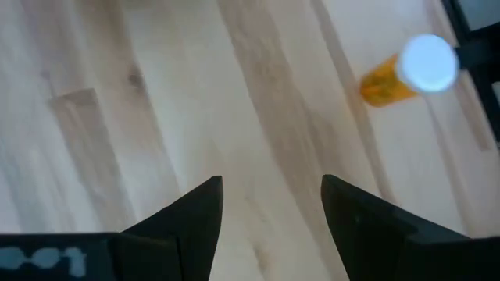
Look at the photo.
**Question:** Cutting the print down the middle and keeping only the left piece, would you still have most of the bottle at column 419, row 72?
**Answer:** no

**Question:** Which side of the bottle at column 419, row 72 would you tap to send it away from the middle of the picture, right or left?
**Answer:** left

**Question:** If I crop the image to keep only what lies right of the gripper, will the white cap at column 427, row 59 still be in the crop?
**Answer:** yes

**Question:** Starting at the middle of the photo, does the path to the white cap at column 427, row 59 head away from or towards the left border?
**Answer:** away from

